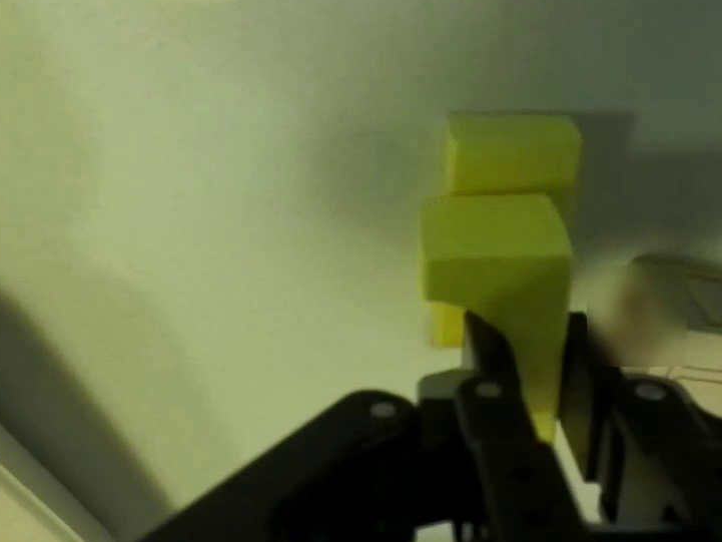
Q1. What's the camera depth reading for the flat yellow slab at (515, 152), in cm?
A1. 16.1

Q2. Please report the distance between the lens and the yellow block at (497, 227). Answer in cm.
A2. 15.5

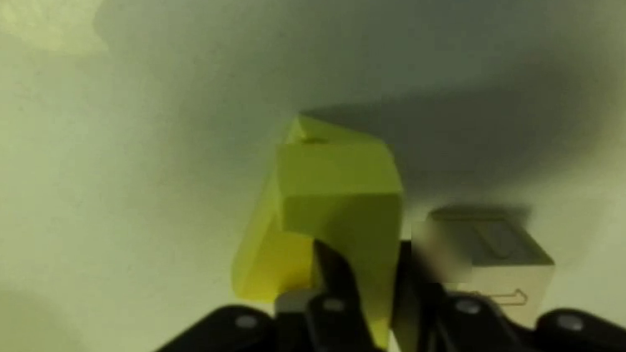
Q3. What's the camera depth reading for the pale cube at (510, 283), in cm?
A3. 18.9

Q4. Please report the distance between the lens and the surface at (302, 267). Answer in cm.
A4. 17.1

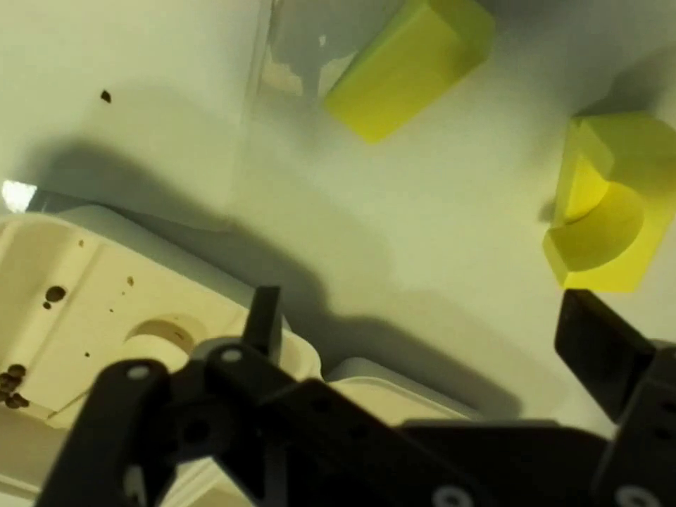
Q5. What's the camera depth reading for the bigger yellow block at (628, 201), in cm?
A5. 19.7

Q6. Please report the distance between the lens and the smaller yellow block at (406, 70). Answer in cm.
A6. 18.1

